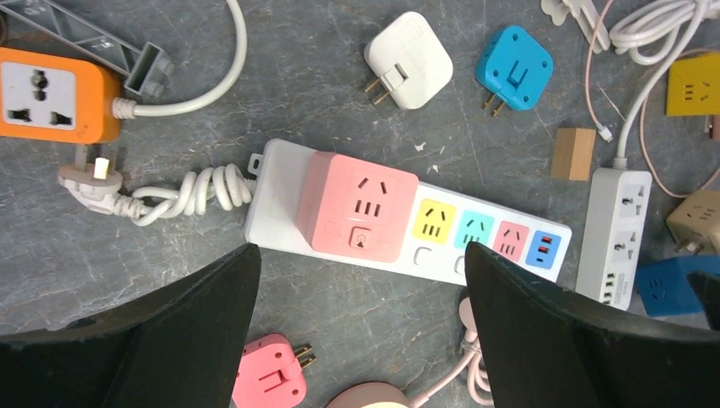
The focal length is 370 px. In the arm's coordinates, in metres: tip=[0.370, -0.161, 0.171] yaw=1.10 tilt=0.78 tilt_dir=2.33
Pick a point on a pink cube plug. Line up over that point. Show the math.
Pink cube plug: pixel (362, 204)
Spot straight below the gripper: (325, 219)
Gap right in the image ~ 0.023 m
Gap up in the image ~ 0.007 m
Image right, in the arm's axes = (cos(yaw), sin(yaw)) = (cos(1.10), sin(1.10)) = (0.454, 0.891)
Image up, in the arm's axes = (-sin(yaw), cos(yaw)) = (-0.891, 0.454)
Move = gap right * image right + gap up * image up = 0.023 * (0.454, 0.891) + 0.007 * (-0.891, 0.454) = (0.004, 0.024) m
Goal = tip + move = (0.370, -0.161) + (0.004, 0.024) = (0.374, -0.137) m
Length of the move = sqrt(0.004**2 + 0.024**2) = 0.024 m
Lined up already (within 0.02 m)? 0.024 >= 0.02, so no
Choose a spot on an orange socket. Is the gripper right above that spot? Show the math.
Orange socket: pixel (51, 93)
Spot straight below the gripper: (325, 219)
Gap right in the image ~ -0.148 m
Gap up in the image ~ 0.074 m
Image right, in the arm's axes = (cos(yaw), sin(yaw)) = (cos(1.10), sin(1.10)) = (0.454, 0.891)
Image up, in the arm's axes = (-sin(yaw), cos(yaw)) = (-0.891, 0.454)
Move = gap right * image right + gap up * image up = -0.148 * (0.454, 0.891) + 0.074 * (-0.891, 0.454) = (-0.133, -0.098) m
Goal = tip + move = (0.370, -0.161) + (-0.133, -0.098) = (0.237, -0.259) m
Length of the move = sqrt((-0.133)**2 + (-0.098)**2) = 0.165 m
Lined up (within 0.02 m)? 0.165 >= 0.02, so no
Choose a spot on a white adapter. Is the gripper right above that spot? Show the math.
White adapter: pixel (407, 59)
Spot straight below the gripper: (325, 219)
Gap right in the image ~ 0.084 m
Gap up in the image ~ 0.109 m
Image right, in the arm's axes = (cos(yaw), sin(yaw)) = (cos(1.10), sin(1.10)) = (0.454, 0.891)
Image up, in the arm's axes = (-sin(yaw), cos(yaw)) = (-0.891, 0.454)
Move = gap right * image right + gap up * image up = 0.084 * (0.454, 0.891) + 0.109 * (-0.891, 0.454) = (-0.059, 0.124) m
Goal = tip + move = (0.370, -0.161) + (-0.059, 0.124) = (0.311, -0.037) m
Length of the move = sqrt((-0.059)**2 + 0.124**2) = 0.137 m
Lined up (within 0.02 m)? 0.137 >= 0.02, so no
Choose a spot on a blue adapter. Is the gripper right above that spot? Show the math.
Blue adapter: pixel (514, 68)
Spot straight below the gripper: (325, 219)
Gap right in the image ~ 0.187 m
Gap up in the image ~ 0.109 m
Image right, in the arm's axes = (cos(yaw), sin(yaw)) = (cos(1.10), sin(1.10)) = (0.454, 0.891)
Image up, in the arm's axes = (-sin(yaw), cos(yaw)) = (-0.891, 0.454)
Move = gap right * image right + gap up * image up = 0.187 * (0.454, 0.891) + 0.109 * (-0.891, 0.454) = (-0.012, 0.216) m
Goal = tip + move = (0.370, -0.161) + (-0.012, 0.216) = (0.358, 0.055) m
Length of the move = sqrt((-0.012)**2 + 0.216**2) = 0.216 m
Lined up (within 0.02 m)? 0.216 >= 0.02, so no
